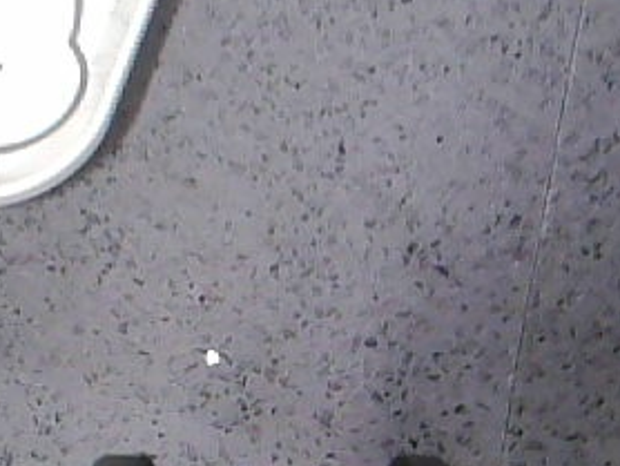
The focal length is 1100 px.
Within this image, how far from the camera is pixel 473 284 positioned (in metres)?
0.27

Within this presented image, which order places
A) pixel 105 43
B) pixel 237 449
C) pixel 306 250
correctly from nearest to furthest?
pixel 237 449
pixel 306 250
pixel 105 43

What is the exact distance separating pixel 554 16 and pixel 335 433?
5.32 inches

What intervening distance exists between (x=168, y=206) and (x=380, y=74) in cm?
6.9

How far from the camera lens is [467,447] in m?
0.25

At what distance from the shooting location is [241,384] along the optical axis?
0.26 metres

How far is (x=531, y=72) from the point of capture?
11.86 inches

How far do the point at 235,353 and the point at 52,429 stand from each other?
0.05 m

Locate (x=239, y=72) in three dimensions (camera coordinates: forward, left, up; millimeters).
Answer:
(298, 19, 44)

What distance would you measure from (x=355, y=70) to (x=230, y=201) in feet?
0.17

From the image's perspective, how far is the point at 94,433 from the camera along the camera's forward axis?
253mm

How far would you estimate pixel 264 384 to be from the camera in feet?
0.85

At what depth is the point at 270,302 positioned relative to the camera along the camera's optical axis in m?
0.27

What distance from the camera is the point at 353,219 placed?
280 mm

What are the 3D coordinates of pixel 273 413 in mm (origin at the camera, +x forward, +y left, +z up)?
(257, 9, -42)

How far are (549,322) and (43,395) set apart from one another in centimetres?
12.3

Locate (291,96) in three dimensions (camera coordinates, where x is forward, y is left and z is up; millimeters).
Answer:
(295, 5, 37)

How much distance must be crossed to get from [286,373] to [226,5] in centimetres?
10.9

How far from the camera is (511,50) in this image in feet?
1.00

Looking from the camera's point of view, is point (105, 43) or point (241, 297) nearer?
point (241, 297)

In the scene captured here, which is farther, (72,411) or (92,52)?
(92,52)

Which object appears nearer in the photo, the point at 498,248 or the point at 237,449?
the point at 237,449

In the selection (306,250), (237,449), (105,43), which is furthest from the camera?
(105,43)
